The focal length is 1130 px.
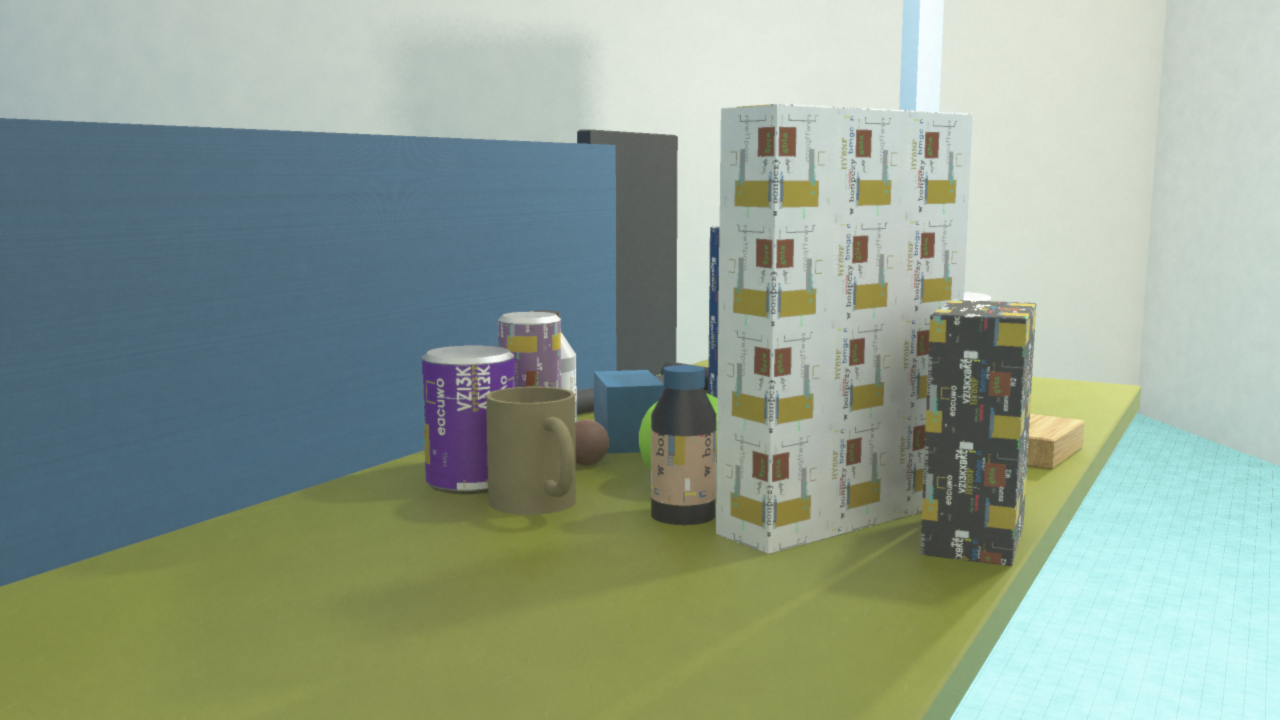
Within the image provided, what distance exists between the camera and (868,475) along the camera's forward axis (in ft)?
2.653

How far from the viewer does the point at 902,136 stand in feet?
2.571

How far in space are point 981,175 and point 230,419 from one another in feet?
13.298

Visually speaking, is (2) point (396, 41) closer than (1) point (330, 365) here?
No

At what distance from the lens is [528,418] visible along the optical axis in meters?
0.835

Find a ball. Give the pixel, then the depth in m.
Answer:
(590, 442), 0.970 m

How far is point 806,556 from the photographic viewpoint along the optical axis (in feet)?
2.476

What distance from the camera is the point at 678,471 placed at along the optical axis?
32.09 inches

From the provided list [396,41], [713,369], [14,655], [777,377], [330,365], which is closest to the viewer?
[14,655]

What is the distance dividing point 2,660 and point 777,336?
0.480m

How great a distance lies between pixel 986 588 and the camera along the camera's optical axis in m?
0.696

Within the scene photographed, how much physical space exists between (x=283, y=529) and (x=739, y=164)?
41.3 centimetres

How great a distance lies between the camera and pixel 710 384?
3.512 feet

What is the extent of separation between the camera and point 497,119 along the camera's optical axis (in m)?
4.356

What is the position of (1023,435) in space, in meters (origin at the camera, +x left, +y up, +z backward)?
(-0.256, -0.050, -0.755)

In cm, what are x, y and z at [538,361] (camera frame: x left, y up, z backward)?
(8.4, -0.1, -94.0)

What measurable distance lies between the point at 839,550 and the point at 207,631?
1.316 ft

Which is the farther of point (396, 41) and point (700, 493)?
point (396, 41)
